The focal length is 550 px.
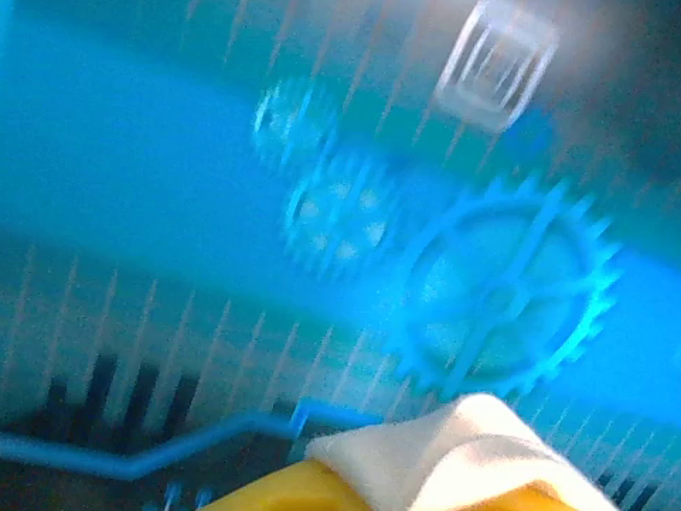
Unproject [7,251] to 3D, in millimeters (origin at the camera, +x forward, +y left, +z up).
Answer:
(534, 309, 4)

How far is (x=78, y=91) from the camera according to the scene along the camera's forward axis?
484 millimetres

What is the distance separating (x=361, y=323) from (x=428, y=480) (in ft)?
1.756

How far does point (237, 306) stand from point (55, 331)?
0.592ft

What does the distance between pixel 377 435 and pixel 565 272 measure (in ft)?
1.893

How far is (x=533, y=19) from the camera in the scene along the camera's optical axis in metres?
0.495

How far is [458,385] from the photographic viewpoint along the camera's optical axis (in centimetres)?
65.4

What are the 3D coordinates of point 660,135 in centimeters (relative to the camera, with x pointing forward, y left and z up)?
(55.2, -33.5, 12.6)

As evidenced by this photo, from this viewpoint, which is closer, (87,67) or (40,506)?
(87,67)

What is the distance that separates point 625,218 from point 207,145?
44.6 centimetres

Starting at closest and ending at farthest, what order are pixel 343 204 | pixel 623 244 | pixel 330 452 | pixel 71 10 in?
pixel 330 452 < pixel 71 10 < pixel 343 204 < pixel 623 244

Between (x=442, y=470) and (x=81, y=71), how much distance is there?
1.647 feet

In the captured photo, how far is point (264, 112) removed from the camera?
507 millimetres

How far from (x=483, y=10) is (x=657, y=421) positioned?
58.5 centimetres

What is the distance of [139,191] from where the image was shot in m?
0.524

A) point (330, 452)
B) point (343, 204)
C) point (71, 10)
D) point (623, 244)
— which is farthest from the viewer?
point (623, 244)

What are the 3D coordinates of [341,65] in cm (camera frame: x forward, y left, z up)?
(49.7, -0.2, 16.9)

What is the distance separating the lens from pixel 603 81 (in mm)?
524

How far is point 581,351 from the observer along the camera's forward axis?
0.655 m

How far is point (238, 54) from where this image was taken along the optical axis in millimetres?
485

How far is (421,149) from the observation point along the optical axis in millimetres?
535

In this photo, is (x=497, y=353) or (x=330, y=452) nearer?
(x=330, y=452)

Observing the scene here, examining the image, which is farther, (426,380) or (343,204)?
(426,380)
